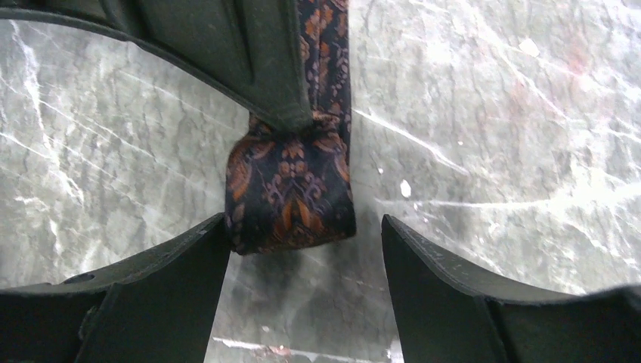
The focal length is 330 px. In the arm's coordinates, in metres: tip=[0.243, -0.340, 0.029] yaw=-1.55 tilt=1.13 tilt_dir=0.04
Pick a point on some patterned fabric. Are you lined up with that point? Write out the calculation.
Patterned fabric: at (288, 196)
Going straight down, the gripper lands at: (306, 221)
Gap right in the image ≈ -0.003 m
Gap up in the image ≈ 0.005 m
Image right, in the arm's axes = (cos(yaw), sin(yaw)) = (cos(-1.55), sin(-1.55)) = (0.021, -1.000)
Image up, in the arm's axes = (-sin(yaw), cos(yaw)) = (1.000, 0.021)
Move = gap right × image right + gap up × image up = -0.003 × (0.021, -1.000) + 0.005 × (1.000, 0.021) = (0.005, 0.003) m
New position = tip + move = (0.243, -0.340) + (0.005, 0.003) = (0.248, -0.337) m
Length of the move = √(0.005² + 0.003²) = 0.006 m
Lined up (within 0.02 m)? 0.006 < 0.02, so yes
